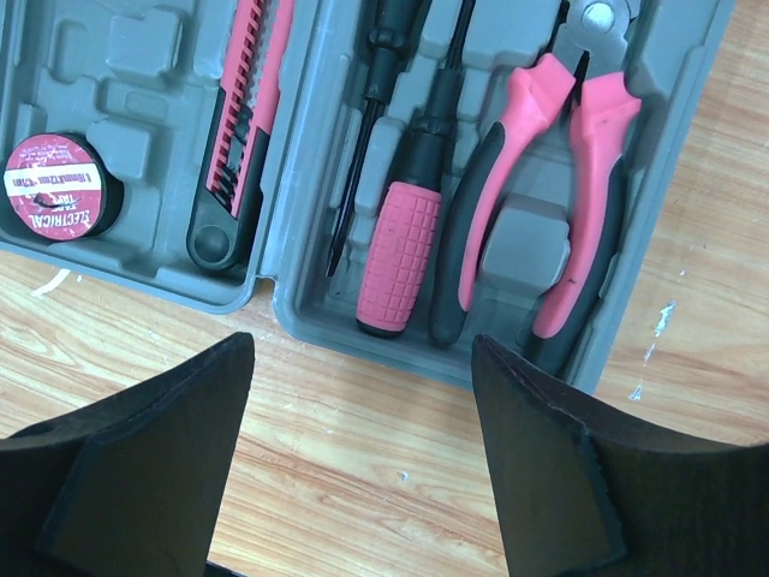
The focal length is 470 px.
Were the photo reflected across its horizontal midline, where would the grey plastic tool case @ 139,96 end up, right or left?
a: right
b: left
b
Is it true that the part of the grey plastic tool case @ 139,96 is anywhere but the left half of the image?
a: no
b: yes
a
